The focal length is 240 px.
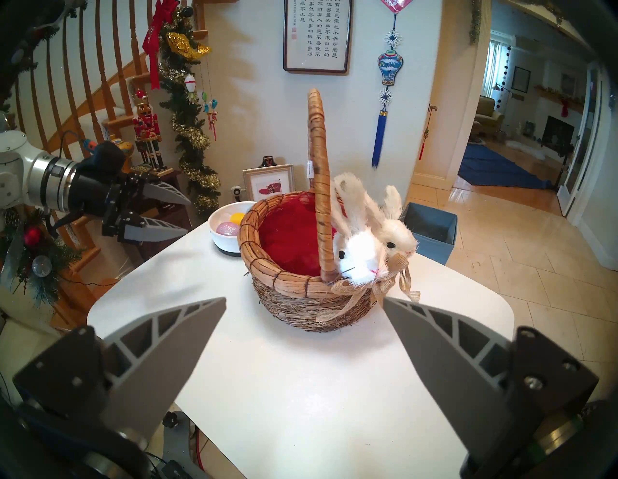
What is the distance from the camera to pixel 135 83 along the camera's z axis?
3.283 ft

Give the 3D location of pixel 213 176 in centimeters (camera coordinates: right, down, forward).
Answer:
(-51.6, -34.0, 129.5)

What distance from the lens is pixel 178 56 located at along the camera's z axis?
891 mm

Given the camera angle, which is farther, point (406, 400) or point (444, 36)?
point (444, 36)

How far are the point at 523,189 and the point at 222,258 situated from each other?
12.736ft

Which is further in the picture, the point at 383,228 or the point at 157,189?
the point at 157,189

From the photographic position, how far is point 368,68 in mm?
1173

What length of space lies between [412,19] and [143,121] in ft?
4.445

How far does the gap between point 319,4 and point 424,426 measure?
1617mm

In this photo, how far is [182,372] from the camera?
0.244 ft

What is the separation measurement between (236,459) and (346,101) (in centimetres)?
153.7

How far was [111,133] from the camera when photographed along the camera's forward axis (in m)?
1.024

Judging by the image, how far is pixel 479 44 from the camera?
1.628 metres

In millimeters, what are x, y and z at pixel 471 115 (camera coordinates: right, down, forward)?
(1676, -1221, 2082)

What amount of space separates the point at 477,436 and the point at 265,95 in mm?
1576

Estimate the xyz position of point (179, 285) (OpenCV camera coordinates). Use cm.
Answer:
(-22.2, 8.6, 40.0)

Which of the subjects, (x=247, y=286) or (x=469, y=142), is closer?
(x=247, y=286)

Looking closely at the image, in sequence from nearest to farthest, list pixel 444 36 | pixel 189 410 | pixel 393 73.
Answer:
pixel 189 410 < pixel 393 73 < pixel 444 36

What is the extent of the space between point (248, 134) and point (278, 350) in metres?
1.427

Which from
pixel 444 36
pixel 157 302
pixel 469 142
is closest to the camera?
pixel 157 302

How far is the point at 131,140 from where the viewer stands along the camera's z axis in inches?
42.71

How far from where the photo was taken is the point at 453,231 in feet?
4.340

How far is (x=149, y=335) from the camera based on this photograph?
0.070 metres
